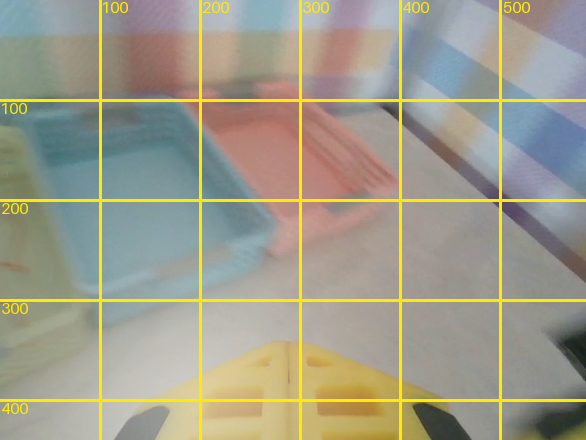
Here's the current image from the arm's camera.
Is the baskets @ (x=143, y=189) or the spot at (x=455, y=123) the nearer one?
baskets @ (x=143, y=189)
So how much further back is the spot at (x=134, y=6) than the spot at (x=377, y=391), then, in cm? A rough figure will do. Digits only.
43
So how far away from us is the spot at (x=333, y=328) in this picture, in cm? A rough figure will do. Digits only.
47
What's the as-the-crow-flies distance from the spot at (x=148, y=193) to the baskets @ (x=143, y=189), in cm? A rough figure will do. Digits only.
1
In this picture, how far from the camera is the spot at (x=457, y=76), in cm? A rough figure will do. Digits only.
80
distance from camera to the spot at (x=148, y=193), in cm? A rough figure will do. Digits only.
54
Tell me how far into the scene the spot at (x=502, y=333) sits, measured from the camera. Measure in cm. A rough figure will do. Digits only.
52
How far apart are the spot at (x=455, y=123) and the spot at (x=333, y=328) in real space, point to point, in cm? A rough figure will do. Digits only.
57
